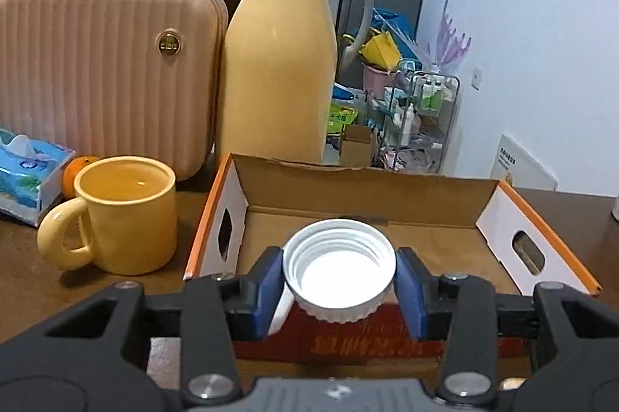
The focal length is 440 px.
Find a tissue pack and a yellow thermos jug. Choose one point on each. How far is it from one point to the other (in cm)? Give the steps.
Tissue pack: at (8, 169), depth ~ 35.3 cm
Yellow thermos jug: at (280, 53), depth ~ 46.8 cm
Offset in the image plane ~ 30.0 cm
Depth offset = 46.8 - 35.3 = 11.5 cm
Straight-line distance = sqrt(offset in the image plane**2 + depth offset**2) = sqrt(30.0**2 + 11.5**2) = 32.1 cm
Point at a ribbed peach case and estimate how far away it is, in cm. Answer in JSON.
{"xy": [101, 76], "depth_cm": 44.3}
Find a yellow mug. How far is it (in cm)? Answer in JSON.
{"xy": [125, 214], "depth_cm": 32.8}
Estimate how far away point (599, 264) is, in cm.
49.0
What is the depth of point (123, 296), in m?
0.087
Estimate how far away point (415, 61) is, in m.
2.396
